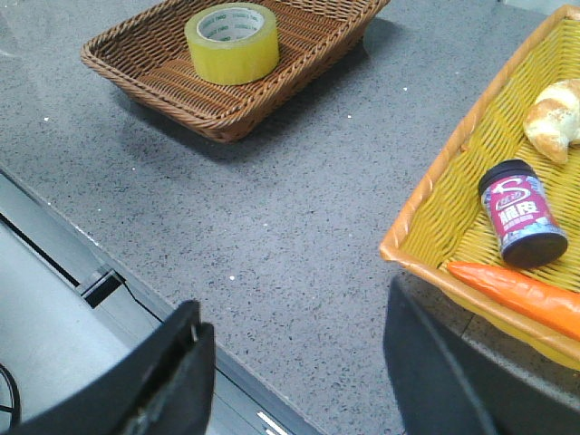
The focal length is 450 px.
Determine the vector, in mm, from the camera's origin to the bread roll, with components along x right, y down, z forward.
(247, -81, 419)
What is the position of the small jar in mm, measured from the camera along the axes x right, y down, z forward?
(182, 25, 334)
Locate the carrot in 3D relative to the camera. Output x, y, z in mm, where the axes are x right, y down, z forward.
(182, 68, 308)
